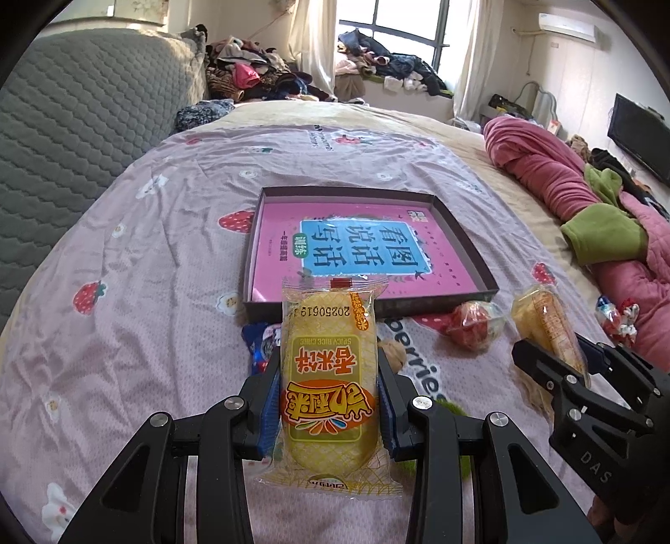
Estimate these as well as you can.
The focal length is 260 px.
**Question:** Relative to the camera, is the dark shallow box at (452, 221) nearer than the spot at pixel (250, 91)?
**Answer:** yes

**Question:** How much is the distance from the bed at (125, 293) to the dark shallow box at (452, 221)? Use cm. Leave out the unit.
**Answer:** 48.4

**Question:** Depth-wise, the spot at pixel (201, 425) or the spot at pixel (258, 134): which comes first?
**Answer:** spot at pixel (201, 425)

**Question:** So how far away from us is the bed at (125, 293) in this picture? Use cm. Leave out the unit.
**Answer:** 24.5

